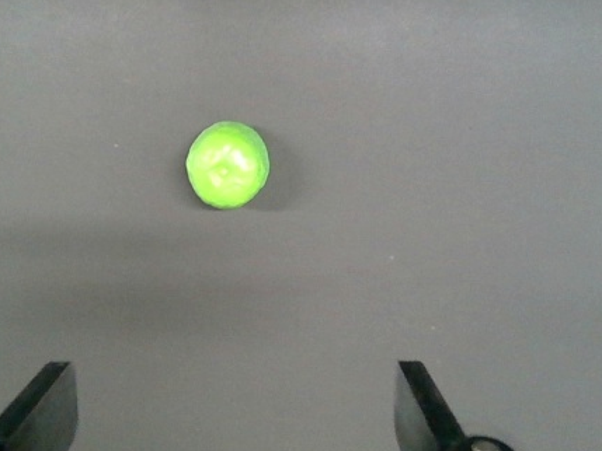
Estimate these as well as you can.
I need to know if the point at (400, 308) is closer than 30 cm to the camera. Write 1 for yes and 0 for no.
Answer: 0
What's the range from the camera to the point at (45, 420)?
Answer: Approx. 13.1 cm
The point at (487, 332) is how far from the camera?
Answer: Approx. 56.5 cm
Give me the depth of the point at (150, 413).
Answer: Approx. 57.5 cm
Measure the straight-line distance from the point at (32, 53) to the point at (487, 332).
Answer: Approx. 52.1 cm
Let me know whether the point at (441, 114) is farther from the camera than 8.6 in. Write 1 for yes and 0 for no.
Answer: 1
